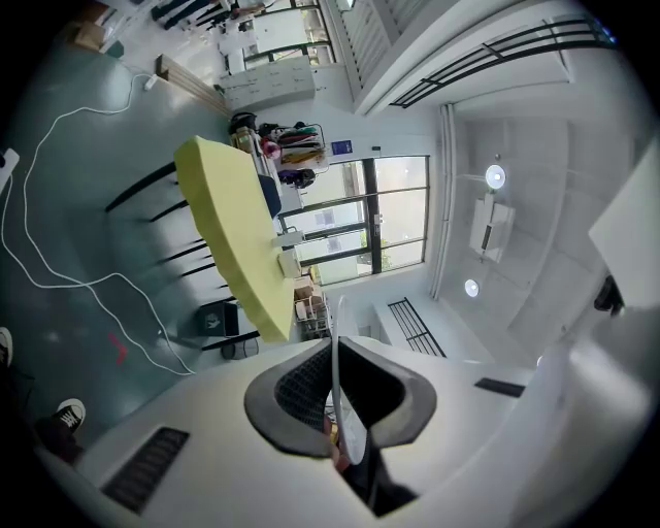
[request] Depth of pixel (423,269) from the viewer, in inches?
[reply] 199.4 in
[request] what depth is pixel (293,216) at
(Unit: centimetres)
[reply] 394.1 cm
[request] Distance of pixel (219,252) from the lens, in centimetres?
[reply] 56.0 cm
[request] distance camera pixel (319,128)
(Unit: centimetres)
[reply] 264.9 cm
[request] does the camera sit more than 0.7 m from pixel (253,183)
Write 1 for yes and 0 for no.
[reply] 1
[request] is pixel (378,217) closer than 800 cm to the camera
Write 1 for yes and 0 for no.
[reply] 1
